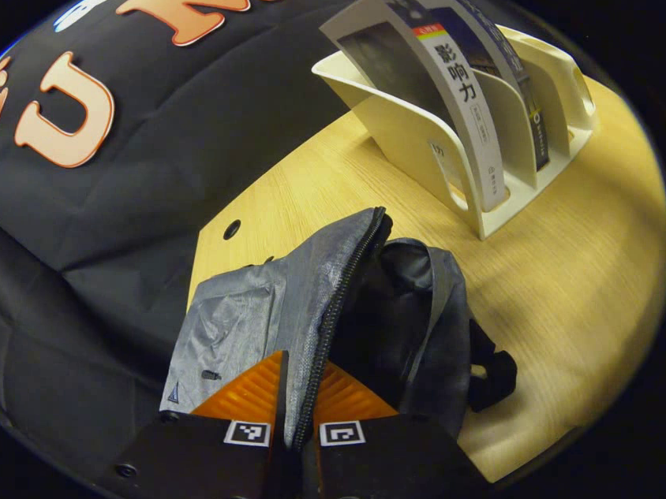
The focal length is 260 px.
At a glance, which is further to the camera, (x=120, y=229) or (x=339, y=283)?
(x=120, y=229)

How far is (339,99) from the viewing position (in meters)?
0.526

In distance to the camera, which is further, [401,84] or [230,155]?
[230,155]

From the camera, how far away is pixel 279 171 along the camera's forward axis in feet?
1.865

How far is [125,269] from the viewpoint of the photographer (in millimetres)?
631

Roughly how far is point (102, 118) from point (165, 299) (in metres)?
0.704

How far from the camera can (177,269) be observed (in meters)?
0.726

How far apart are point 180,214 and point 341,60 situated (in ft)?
1.925

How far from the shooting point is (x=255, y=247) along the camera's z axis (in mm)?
435

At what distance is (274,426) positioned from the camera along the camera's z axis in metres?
0.065

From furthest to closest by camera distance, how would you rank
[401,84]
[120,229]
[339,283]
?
[120,229], [401,84], [339,283]

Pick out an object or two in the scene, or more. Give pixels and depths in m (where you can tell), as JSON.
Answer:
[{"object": "cream plastic slotted bookshelf", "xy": [411, 129], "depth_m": 0.182}, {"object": "dark-spined book", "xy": [510, 63]}, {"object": "pale wooden tabletop", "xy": [561, 291]}, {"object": "black zipper", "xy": [331, 322], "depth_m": 0.107}]

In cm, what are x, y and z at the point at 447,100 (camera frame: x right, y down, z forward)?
(9.3, -12.5, 14.6)

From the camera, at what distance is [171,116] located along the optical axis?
39.5 cm

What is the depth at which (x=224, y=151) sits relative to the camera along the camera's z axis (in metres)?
0.523

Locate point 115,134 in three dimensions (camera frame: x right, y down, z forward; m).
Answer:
(-0.475, -0.305, 0.351)

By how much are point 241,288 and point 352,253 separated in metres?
0.245

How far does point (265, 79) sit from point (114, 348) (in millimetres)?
957
